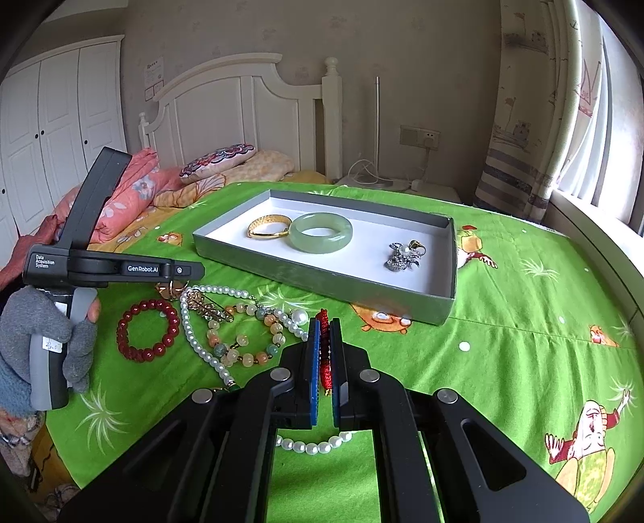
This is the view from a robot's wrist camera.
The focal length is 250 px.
range to the grey tray near x=322, y=277 (metres) ... 0.214
the silver brooch near x=402, y=255 vs the pink quilt near x=133, y=181 farther ... pink quilt
more remote of point x=201, y=214 and point x=323, y=467 ... point x=201, y=214
farther one between point x=284, y=260 and point x=257, y=83 ... point x=257, y=83
line length the pink quilt near x=133, y=181 to the silver brooch near x=402, y=255 (metres) ... 1.201
point x=513, y=239 camera depth (metres) ... 0.311
point x=331, y=278 depth from viewpoint (metres) ... 0.210
est. distance the grey tray near x=322, y=277 to point x=347, y=443 (metres) ... 0.136
